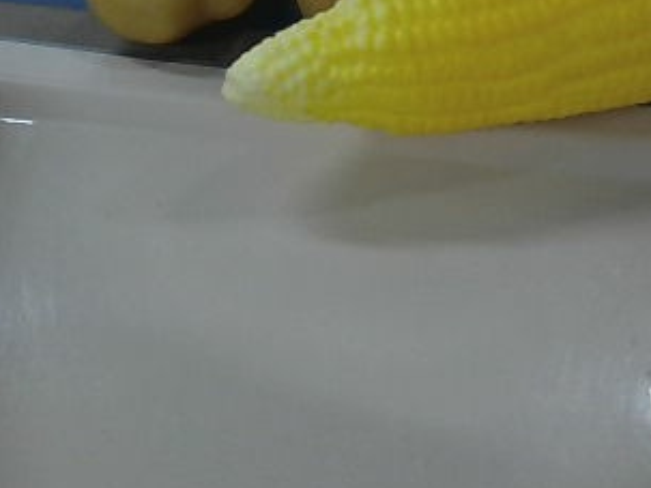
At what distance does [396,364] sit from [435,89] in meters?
0.063

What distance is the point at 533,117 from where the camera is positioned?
0.797 feet

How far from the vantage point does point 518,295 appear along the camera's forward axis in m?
0.236

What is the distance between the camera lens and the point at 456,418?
0.718 feet

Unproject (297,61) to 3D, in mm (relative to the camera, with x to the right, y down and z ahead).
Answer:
(-6, -42, 230)

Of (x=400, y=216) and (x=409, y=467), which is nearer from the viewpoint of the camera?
(x=409, y=467)

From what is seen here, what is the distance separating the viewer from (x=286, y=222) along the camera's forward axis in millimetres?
246

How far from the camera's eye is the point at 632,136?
25.7 cm

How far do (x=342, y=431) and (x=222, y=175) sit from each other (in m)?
0.074

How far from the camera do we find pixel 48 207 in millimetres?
248

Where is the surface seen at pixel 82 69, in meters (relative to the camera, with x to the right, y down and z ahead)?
(-0.066, -0.047, 0.267)

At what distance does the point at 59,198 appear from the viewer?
0.817ft

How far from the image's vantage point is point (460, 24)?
228mm

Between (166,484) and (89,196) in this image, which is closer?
(166,484)

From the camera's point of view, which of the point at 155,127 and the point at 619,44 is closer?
the point at 619,44

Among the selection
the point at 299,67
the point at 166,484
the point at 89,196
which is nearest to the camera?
the point at 166,484

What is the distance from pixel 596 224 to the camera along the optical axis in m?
0.247

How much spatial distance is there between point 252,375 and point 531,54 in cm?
9.7

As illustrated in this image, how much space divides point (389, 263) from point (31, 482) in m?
0.094

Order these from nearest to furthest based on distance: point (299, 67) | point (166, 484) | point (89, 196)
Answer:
1. point (166, 484)
2. point (299, 67)
3. point (89, 196)

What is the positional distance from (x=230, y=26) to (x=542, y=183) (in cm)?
10.1

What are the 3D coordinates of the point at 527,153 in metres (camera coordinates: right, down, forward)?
(0.051, -0.023, 0.257)

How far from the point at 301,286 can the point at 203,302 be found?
2.3 cm
